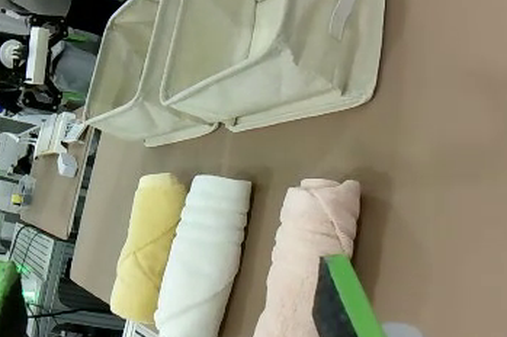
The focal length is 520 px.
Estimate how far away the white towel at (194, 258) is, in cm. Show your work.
Real span ≈ 8.3 cm
Endpoints: (170, 252), (235, 270)
Span in pixels = √((235 - 170)² + (270 - 252)²) = 67 px
Depth = focal length · real span / span in pixels = 520 · 8.3 / 67 = 64.4 cm
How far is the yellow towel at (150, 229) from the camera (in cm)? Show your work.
Real span ≈ 22.5 cm
Endpoints: (127, 319), (166, 173)
Span in pixels = √((166 - 127)² + (319 - 173)²) = 151 px
Depth = focal length · real span / span in pixels = 520 · 22.5 / 151 = 77.5 cm
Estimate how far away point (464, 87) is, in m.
0.41
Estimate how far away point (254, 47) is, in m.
0.74
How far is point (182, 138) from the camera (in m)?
0.88
